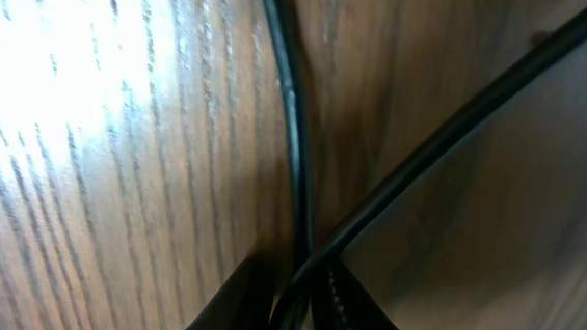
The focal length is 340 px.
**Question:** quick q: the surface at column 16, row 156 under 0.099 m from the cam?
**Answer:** yes

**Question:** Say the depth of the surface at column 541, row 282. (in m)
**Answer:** 0.114

